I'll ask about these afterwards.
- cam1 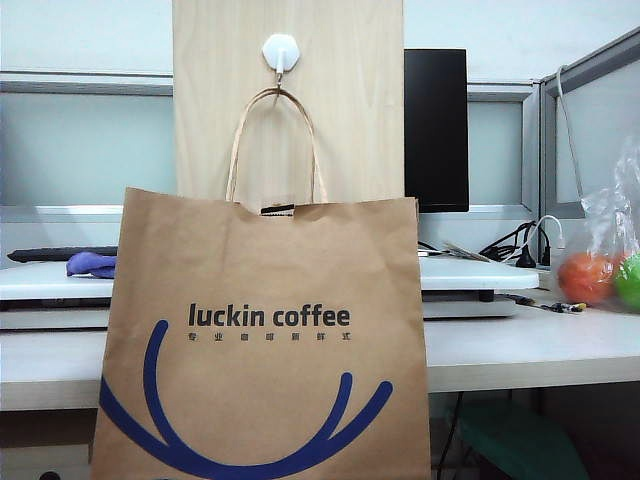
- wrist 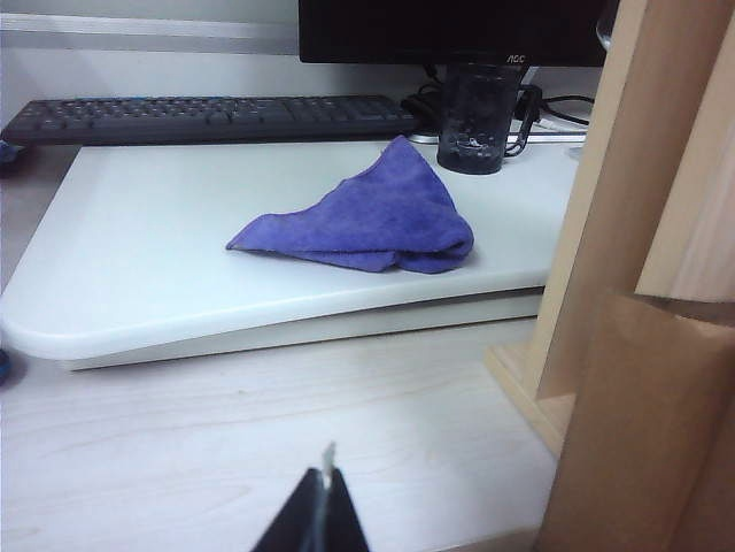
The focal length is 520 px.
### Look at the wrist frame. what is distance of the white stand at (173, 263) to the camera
About 36.5 cm.

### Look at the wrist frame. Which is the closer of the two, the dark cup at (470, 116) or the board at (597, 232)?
The board.

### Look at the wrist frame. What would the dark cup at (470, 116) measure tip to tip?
About 10.3 cm.

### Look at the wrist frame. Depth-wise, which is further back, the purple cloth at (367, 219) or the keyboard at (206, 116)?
The keyboard.

